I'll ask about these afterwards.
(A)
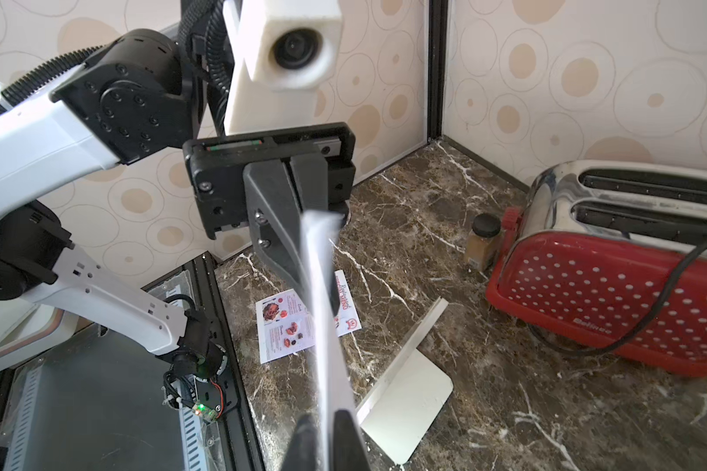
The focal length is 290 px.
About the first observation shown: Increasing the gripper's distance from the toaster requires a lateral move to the left.
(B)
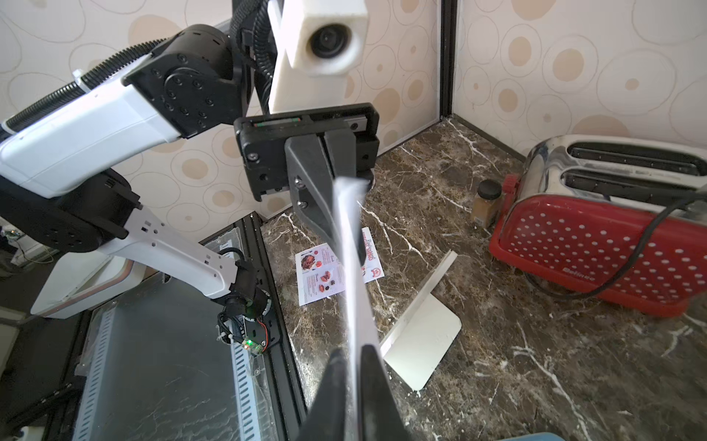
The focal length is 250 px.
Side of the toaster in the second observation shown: right.
